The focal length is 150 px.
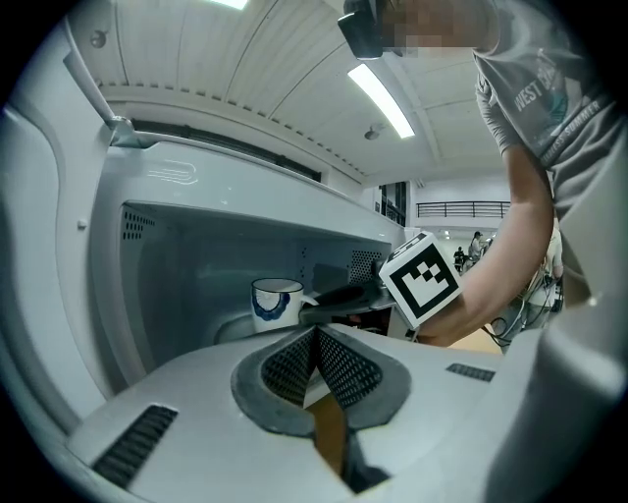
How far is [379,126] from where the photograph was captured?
6.016 feet

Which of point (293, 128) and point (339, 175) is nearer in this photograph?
point (293, 128)

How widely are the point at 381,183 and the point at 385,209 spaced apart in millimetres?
1858

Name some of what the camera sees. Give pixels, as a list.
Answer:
- white cup [275, 300]

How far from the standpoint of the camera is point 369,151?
8.462ft

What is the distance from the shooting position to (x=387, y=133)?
77.10 inches

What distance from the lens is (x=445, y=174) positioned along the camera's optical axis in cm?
227.4

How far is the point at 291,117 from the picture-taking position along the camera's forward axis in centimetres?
183.2

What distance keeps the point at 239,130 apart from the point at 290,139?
0.850 meters

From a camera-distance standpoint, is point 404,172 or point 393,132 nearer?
point 393,132

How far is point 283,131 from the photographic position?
2.058 metres

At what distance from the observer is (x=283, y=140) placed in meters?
2.146

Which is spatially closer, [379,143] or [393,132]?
[393,132]

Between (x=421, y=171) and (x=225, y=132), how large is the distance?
147.41 inches

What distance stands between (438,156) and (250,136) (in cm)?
320.8

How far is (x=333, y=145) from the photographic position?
2525 millimetres

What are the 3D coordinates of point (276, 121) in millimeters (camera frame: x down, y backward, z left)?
(-2111, -1913, 638)

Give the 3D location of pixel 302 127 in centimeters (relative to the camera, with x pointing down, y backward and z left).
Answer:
(-208.2, -205.9, 21.8)
